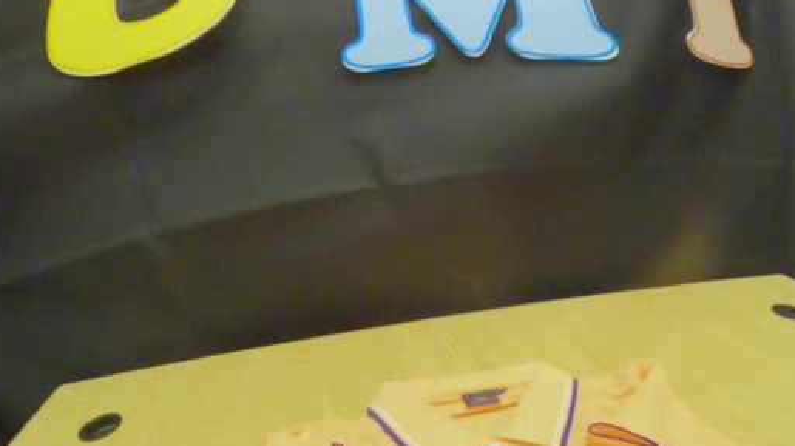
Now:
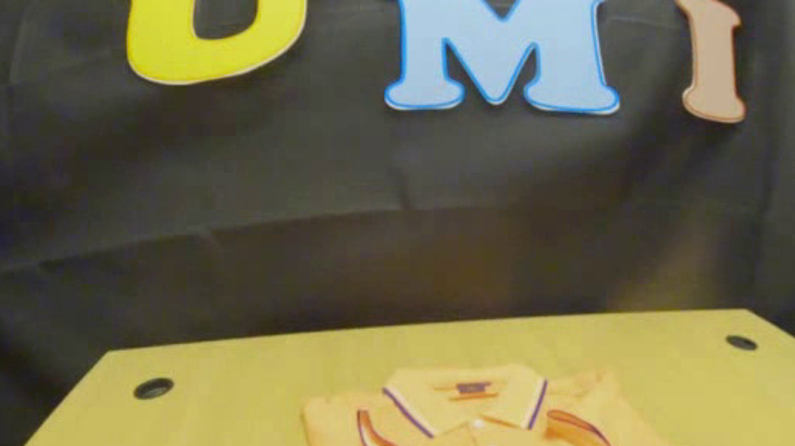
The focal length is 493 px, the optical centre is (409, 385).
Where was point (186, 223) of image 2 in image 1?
[128, 229]
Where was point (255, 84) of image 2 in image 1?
[191, 64]
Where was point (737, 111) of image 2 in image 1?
[745, 56]
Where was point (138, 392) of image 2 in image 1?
[84, 433]
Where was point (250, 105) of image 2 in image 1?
[188, 88]
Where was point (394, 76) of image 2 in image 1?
[350, 36]
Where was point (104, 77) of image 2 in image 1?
[26, 80]
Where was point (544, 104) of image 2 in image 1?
[531, 52]
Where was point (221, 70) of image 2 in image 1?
[149, 51]
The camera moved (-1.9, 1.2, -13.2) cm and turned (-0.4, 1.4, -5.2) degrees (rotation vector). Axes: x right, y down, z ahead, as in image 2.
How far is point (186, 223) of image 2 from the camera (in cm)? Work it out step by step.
Same point in image 1: (128, 229)
Lens distortion: too large to triangulate
Depth by eye ≈ 68.7 cm
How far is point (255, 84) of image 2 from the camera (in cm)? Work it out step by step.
Same point in image 1: (191, 64)
Lens distortion: too large to triangulate
Depth by eye ≈ 58.5 cm
